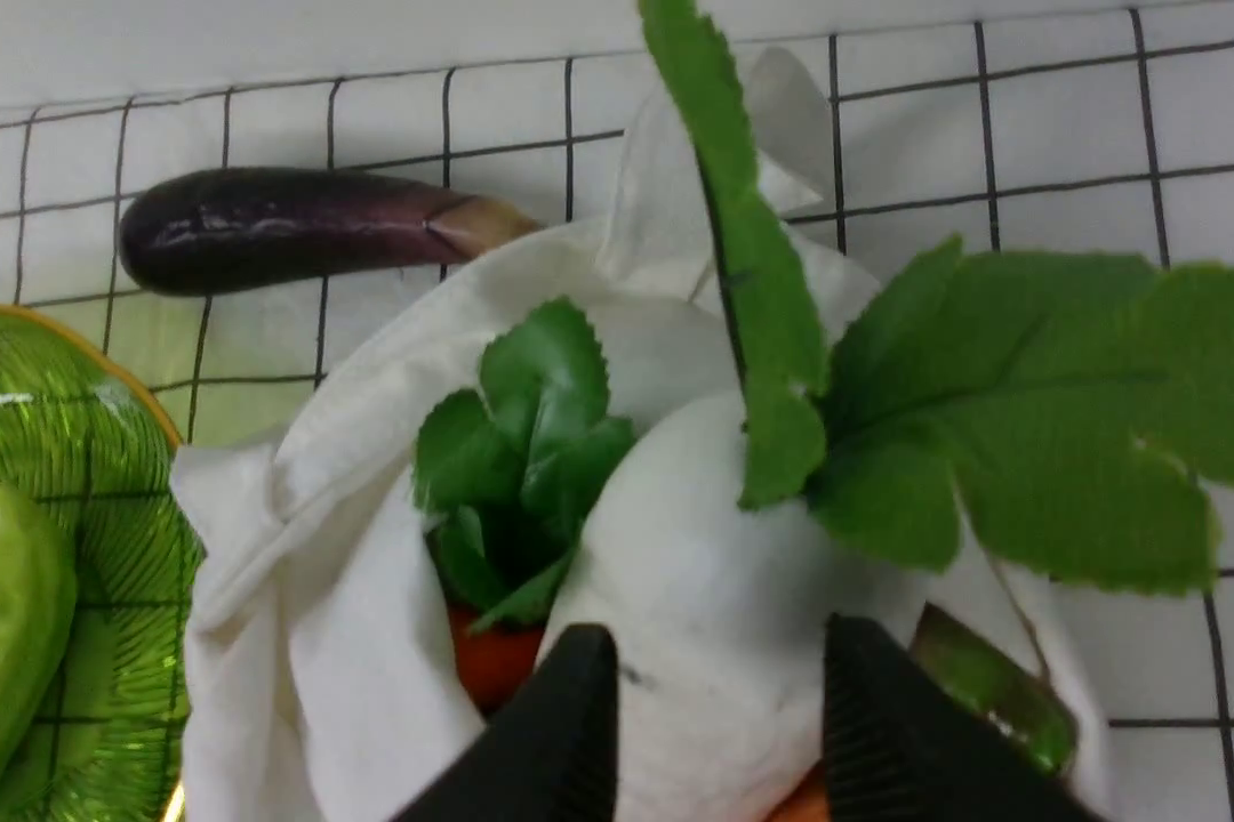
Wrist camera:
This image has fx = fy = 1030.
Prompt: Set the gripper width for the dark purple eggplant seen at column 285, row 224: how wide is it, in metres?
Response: Best guess: 0.035 metres.

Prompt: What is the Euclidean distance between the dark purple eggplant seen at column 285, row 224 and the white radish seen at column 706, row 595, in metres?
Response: They're about 0.272 metres apart.

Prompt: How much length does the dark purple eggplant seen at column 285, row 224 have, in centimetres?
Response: Maybe 13.6 centimetres.

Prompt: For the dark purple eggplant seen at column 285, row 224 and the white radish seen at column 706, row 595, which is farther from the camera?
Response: That would be the dark purple eggplant.

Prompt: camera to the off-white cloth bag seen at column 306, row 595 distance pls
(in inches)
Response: It's roughly 8.7 inches from the lens.

